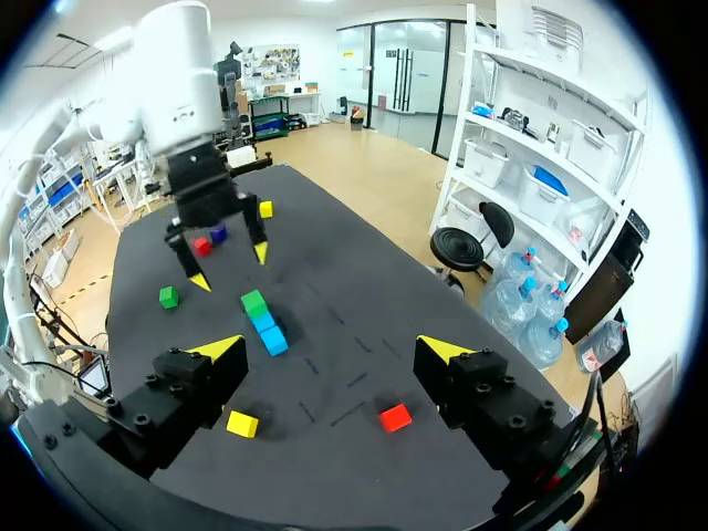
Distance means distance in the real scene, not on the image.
Distance of the point at (x=162, y=276) relative to the point at (x=438, y=266)? A rough figure will do.
1.5 m
Please report the distance between the lens and the point at (x=438, y=266). A rough figure will do.
1.5 m
Identify the one closer to the camera: the point at (x=422, y=76) or the point at (x=162, y=276).
the point at (x=162, y=276)
depth from camera for the point at (x=405, y=125)
A rough figure will do.
3.2 m
closest to cam between the point at (x=147, y=320) and the point at (x=443, y=113)?
the point at (x=147, y=320)
From where this photo was taken, how far away is the point at (x=188, y=166)? A rough figure will do.
0.2 m
